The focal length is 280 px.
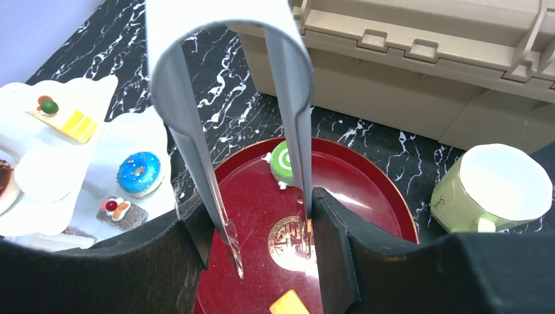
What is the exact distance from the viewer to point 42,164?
0.28m

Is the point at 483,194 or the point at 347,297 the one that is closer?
the point at 347,297

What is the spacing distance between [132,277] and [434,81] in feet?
1.17

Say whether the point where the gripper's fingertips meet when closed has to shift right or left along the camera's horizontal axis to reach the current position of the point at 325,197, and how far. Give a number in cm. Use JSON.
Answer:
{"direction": "right", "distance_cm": 2.9}

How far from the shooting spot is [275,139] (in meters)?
0.42

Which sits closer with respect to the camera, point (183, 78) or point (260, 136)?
point (183, 78)

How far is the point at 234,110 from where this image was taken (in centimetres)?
49.1

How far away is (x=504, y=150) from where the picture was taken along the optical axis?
293 millimetres

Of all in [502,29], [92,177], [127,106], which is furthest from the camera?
[127,106]

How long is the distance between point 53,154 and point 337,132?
1.196 feet

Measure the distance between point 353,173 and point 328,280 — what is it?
1.066ft

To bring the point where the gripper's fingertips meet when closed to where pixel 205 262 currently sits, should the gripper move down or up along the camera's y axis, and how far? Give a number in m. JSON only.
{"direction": "down", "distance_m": 0.026}

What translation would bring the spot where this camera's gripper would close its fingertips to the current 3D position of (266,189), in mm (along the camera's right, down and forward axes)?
(-9, 25, 263)

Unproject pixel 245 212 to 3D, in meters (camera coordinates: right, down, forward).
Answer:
(-0.045, 0.074, 0.399)

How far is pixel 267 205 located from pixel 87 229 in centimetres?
26.6

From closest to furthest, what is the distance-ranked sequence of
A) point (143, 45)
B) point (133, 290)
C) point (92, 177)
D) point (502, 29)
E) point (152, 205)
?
point (133, 290), point (502, 29), point (152, 205), point (92, 177), point (143, 45)

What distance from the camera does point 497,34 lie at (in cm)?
25.3

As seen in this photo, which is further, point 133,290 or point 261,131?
point 261,131

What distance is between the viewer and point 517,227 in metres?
0.36

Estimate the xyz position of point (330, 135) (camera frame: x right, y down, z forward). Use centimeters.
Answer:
(8.3, -3.9, 45.2)

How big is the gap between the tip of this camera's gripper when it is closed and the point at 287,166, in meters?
0.24

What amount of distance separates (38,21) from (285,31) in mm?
805

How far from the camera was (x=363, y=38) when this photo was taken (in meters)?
0.29

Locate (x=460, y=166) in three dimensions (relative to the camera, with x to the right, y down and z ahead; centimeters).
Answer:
(18.7, 0.7, 28.9)

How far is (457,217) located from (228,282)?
0.28 meters

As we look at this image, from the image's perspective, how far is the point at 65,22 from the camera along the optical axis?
2.153ft

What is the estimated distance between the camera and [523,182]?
0.28m
